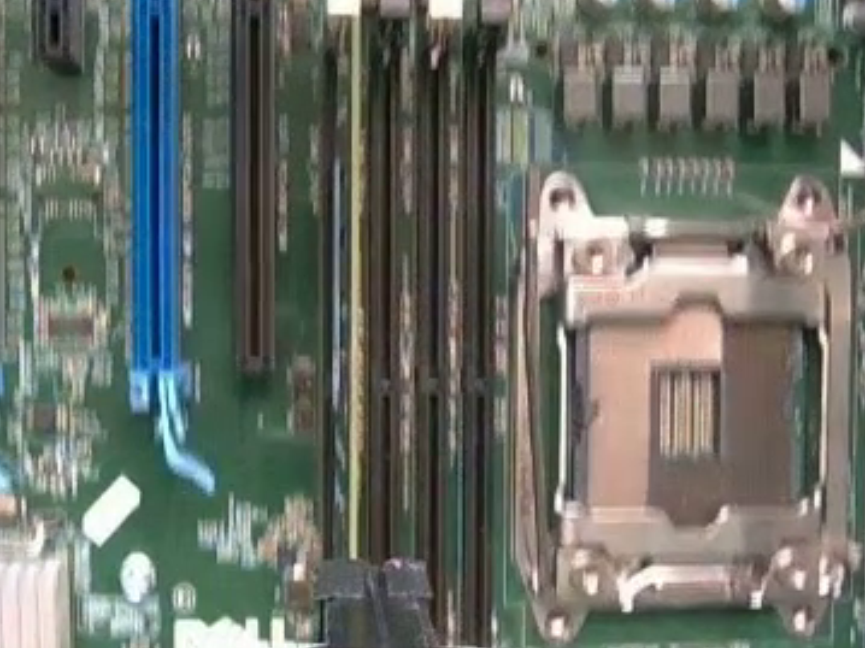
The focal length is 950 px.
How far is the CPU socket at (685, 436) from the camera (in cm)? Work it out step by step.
True size: about 8.5 cm
Edges: (683, 223), (687, 609)
Size in pixels = sqrt((687 - 683)^2 + (609 - 223)^2) = 386 px
Depth = focal length * true size / size in pixels = 950 * 8.5 / 386 = 20.9 cm
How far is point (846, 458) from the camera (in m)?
0.212
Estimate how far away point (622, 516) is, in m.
0.207
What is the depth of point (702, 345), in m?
0.208
